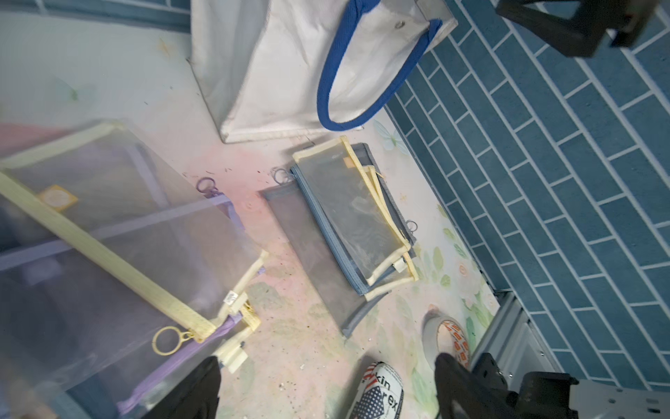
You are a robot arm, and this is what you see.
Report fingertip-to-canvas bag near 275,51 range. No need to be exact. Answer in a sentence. From the end effector fingertips to the canvas bag near 275,51 it is 296 mm.
